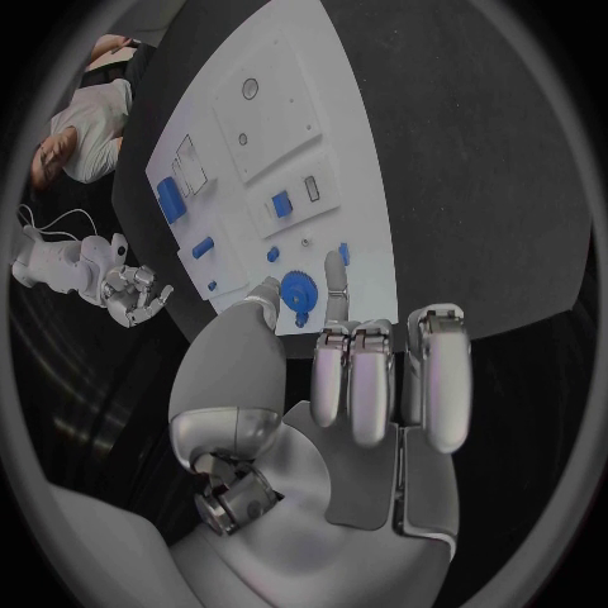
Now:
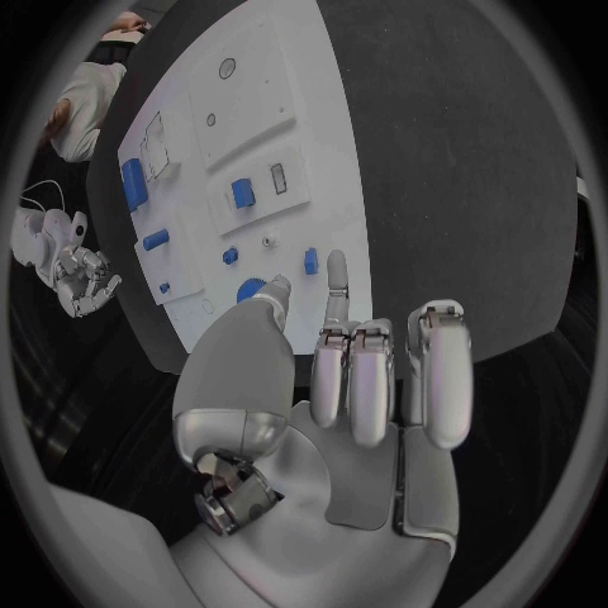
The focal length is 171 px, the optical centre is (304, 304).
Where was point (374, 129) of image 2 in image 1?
[391, 135]
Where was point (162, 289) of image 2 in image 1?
[210, 287]
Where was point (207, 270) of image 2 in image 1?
[251, 267]
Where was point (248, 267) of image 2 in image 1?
[289, 263]
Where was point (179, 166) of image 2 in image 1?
[215, 181]
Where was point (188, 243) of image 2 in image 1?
[232, 247]
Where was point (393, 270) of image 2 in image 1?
[414, 257]
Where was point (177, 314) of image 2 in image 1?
[224, 307]
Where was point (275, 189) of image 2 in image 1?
[309, 197]
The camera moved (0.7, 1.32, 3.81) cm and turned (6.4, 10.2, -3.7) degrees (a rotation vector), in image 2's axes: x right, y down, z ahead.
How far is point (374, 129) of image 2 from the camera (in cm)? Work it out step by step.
In image 1: (391, 135)
Lens distortion: too large to triangulate
Depth by eye ≈ 12.2 cm
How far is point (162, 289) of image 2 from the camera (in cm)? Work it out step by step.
In image 1: (210, 287)
Lens distortion: too large to triangulate
Depth by eye ≈ 22.7 cm
